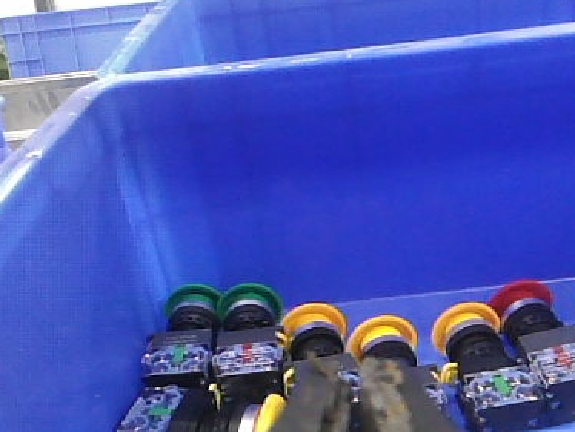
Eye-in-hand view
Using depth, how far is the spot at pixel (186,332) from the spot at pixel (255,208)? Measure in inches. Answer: 3.3 inches
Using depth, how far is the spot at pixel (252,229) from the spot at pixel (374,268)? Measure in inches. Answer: 3.1 inches
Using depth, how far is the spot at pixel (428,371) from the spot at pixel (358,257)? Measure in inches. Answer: 4.4 inches
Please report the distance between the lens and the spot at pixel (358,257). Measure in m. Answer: 0.465 meters or so.
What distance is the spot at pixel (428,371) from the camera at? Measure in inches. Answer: Approximately 14.5 inches.
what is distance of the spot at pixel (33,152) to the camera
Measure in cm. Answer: About 33.3 centimeters from the camera.
